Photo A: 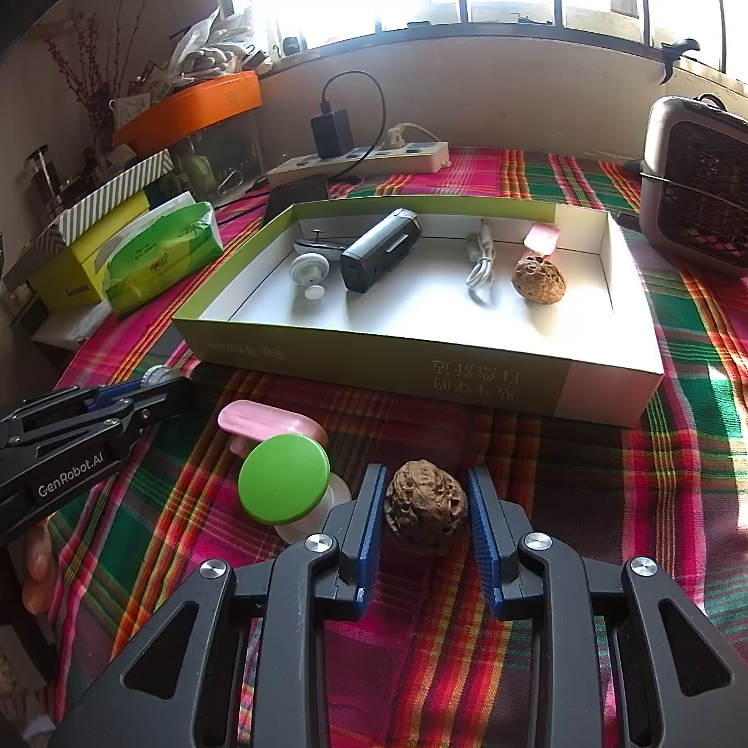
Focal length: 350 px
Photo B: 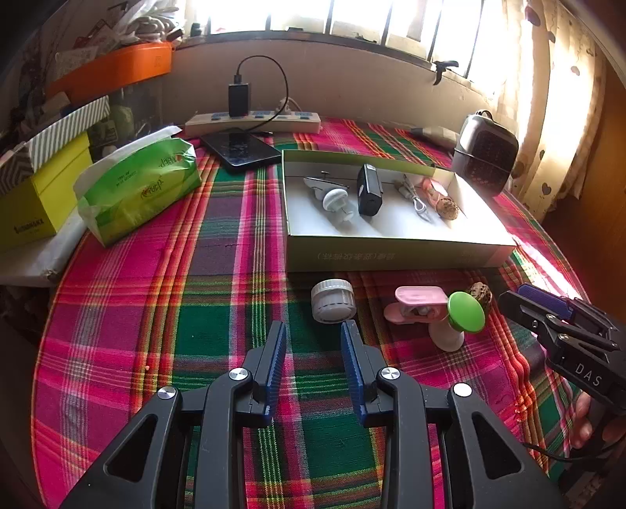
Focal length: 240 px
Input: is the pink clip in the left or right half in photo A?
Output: left
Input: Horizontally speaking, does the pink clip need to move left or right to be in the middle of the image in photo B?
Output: left
